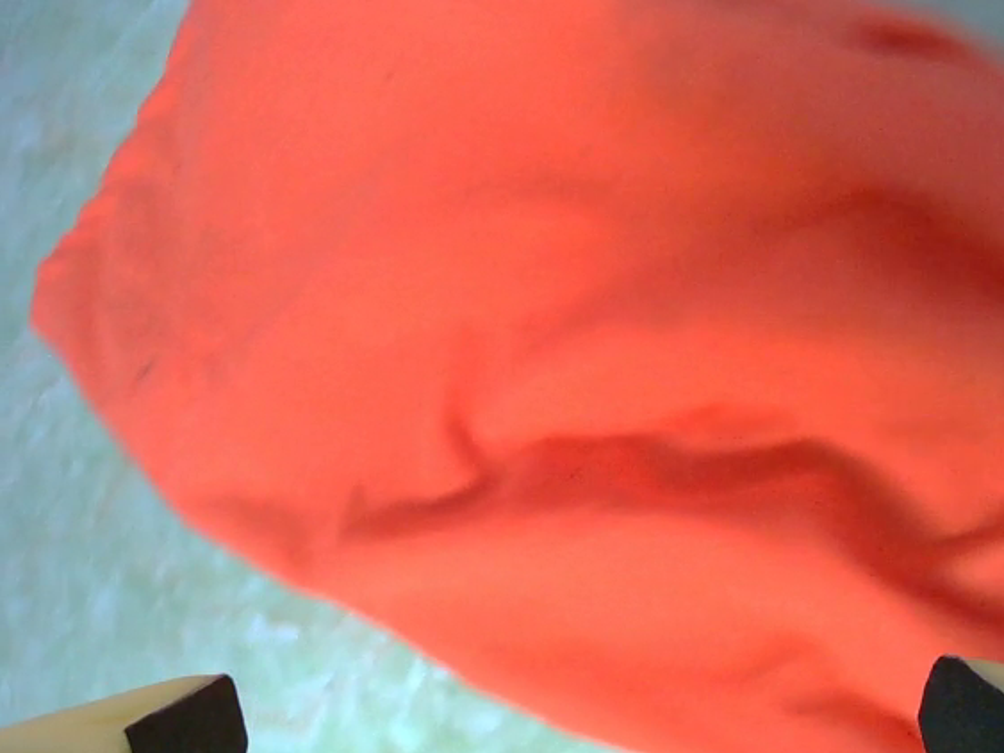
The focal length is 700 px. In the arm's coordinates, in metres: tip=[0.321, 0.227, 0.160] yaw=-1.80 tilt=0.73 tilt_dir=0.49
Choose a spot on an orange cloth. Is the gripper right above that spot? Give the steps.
Orange cloth: at (658, 352)
Where the gripper would land: (785, 593)
Gap right in the image ≈ -0.037 m
Gap up in the image ≈ 0.071 m
Image right, in the arm's axes = (cos(yaw), sin(yaw)) = (cos(-1.80), sin(-1.80)) = (-0.227, -0.974)
Image up, in the arm's axes = (-sin(yaw), cos(yaw)) = (0.974, -0.227)
Move = gap right · image right + gap up · image up = -0.037 · (-0.227, -0.974) + 0.071 · (0.974, -0.227) = (0.078, 0.020) m
New position = tip + move = (0.321, 0.227) + (0.078, 0.020) = (0.399, 0.247) m
Length of the move = √(0.078² + 0.020²) = 0.081 m
Lined up (within 0.02 m)? 0.081 ≥ 0.02, so no
